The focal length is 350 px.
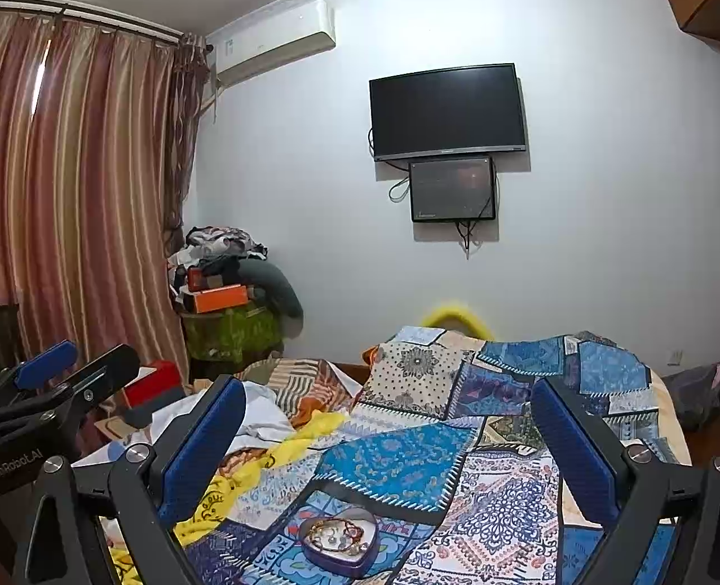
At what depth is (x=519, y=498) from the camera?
0.351 metres

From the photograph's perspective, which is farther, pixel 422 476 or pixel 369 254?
pixel 369 254

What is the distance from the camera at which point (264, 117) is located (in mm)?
1900

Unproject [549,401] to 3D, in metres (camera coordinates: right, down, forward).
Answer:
(0.067, 0.040, 0.107)

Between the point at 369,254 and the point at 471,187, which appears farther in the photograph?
the point at 369,254

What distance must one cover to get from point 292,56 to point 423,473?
2.161 metres

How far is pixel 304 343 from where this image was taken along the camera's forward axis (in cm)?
208.6

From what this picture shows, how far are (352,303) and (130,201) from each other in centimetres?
143.3

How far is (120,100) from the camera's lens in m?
1.488

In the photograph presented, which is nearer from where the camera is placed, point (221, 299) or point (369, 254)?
point (221, 299)

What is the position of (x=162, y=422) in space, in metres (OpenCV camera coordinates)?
(-0.589, 0.385, 0.860)

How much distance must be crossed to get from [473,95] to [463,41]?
353 millimetres

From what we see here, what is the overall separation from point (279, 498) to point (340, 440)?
20.4cm

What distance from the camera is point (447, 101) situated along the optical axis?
141.4cm

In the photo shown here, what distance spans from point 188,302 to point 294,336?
684 mm

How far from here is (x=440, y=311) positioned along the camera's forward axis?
170.3 cm

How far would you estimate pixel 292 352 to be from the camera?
2.139m

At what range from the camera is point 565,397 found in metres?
0.101

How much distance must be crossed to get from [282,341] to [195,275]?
0.698 meters

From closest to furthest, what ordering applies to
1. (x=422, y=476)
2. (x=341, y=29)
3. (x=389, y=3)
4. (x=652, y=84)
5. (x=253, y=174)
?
(x=422, y=476) < (x=652, y=84) < (x=389, y=3) < (x=341, y=29) < (x=253, y=174)

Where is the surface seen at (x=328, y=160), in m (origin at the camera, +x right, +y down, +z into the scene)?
(-0.178, -0.710, 1.785)

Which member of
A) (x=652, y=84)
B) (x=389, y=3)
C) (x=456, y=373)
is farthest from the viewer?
(x=389, y=3)

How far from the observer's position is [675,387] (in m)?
1.097
